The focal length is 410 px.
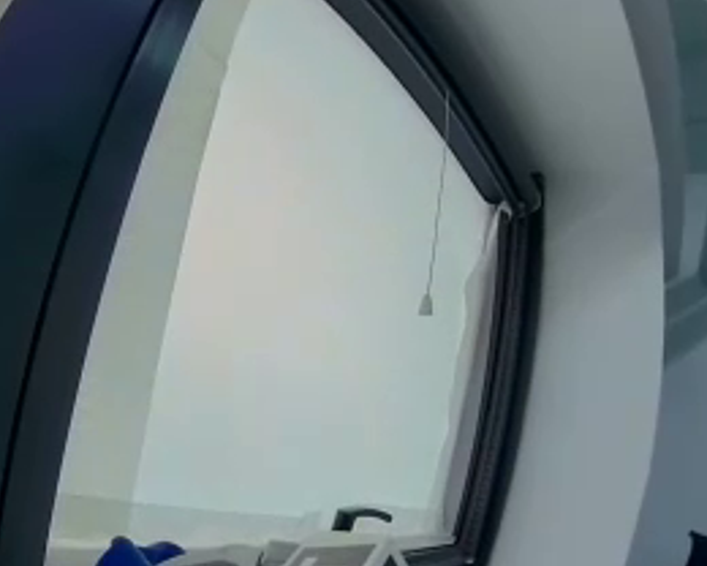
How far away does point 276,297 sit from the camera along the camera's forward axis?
0.45 m

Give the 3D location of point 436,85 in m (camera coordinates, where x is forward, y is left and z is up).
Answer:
(0.677, -0.137, 0.311)

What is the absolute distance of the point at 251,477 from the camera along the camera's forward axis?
397 mm

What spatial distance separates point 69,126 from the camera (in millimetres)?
196

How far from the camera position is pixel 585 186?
3.182ft

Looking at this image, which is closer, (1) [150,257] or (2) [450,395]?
(1) [150,257]

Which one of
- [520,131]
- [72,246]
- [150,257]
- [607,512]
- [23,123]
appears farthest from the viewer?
[520,131]

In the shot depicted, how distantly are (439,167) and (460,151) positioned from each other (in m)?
0.06

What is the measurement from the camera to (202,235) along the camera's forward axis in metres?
0.38

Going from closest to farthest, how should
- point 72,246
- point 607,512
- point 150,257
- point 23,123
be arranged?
point 23,123, point 72,246, point 150,257, point 607,512

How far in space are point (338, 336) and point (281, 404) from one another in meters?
0.13

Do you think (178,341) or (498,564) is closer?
(178,341)

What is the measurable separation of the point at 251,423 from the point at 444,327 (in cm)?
47.4

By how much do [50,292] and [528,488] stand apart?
34.19 inches

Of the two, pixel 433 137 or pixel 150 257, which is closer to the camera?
pixel 150 257

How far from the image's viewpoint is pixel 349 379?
546 millimetres

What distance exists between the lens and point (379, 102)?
67.1 cm

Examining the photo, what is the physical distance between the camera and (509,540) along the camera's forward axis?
726mm

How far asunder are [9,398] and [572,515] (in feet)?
2.92

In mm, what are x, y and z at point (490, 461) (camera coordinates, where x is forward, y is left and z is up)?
(777, -286, -333)

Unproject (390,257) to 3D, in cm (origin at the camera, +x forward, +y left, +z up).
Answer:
(64.6, -5.5, 3.9)

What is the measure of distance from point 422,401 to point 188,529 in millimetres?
475

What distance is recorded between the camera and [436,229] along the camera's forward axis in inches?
30.85
